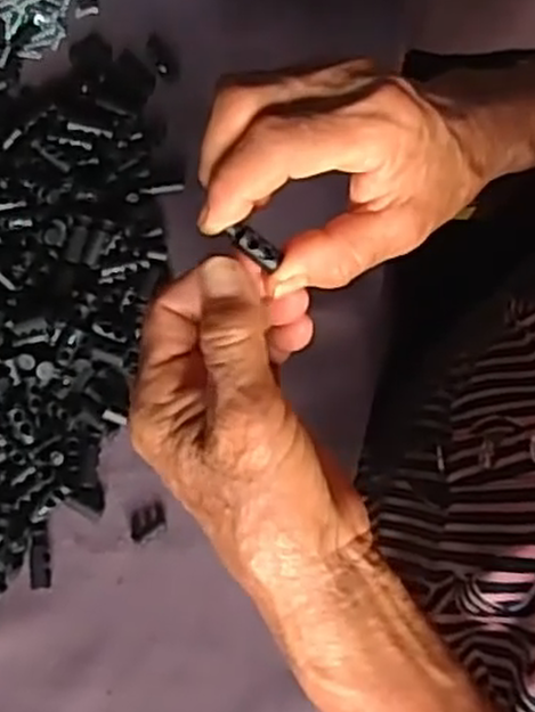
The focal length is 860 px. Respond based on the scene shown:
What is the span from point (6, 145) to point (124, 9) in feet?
0.387

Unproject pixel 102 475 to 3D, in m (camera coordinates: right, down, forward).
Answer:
(-0.077, 0.052, 0.403)

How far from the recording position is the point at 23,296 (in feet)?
1.291

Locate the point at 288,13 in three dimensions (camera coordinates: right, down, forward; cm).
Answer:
(1.3, -20.8, 49.3)

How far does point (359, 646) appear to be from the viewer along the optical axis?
288 mm

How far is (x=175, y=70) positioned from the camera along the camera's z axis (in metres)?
0.465

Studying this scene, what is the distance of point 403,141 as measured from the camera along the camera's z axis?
0.936ft

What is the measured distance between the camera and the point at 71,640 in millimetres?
384

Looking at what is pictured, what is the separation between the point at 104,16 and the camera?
472 millimetres

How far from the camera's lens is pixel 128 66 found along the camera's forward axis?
46.2 cm

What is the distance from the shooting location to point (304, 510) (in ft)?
0.917

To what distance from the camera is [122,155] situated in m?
0.437

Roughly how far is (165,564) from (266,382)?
0.488 ft

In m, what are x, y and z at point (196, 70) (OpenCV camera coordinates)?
(-0.040, -0.164, 0.468)
